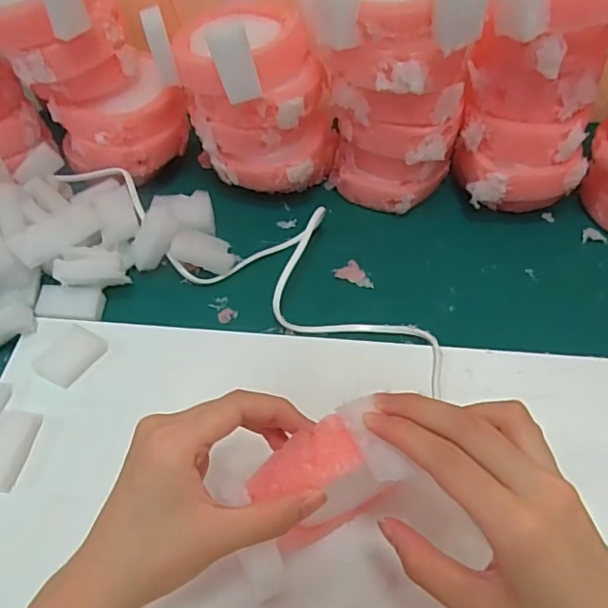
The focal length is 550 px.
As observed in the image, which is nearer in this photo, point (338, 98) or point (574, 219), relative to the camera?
point (338, 98)

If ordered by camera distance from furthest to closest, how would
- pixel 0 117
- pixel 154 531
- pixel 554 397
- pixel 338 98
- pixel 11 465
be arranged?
pixel 0 117
pixel 338 98
pixel 554 397
pixel 11 465
pixel 154 531

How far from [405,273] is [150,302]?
0.205m

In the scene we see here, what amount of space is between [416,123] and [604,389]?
0.234 metres

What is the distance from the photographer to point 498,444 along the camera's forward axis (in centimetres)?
21.8

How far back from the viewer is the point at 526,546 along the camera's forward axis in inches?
7.86

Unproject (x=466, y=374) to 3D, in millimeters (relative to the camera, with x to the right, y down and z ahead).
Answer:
(112, 49, 381)

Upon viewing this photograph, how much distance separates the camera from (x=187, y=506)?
0.762 ft

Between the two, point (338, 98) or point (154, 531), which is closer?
point (154, 531)

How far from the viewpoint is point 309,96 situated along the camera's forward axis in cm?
42.2

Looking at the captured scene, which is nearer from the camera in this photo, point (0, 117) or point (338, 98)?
point (338, 98)

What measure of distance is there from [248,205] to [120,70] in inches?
5.99

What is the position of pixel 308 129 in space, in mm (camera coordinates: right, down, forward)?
(4, -151, 478)

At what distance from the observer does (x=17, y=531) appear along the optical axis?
33.4 centimetres

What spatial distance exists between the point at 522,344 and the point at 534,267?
0.242 ft

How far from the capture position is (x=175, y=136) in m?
0.489

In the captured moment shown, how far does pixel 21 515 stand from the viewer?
33.6 centimetres

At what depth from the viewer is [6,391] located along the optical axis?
0.370m

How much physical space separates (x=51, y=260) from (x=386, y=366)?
0.253m

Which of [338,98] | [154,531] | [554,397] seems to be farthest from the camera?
[338,98]

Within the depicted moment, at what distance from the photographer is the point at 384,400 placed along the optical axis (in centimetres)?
25.1

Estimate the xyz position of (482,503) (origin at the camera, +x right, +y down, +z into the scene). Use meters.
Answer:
(0.067, 0.075, 0.207)

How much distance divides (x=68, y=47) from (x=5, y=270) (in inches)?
6.78
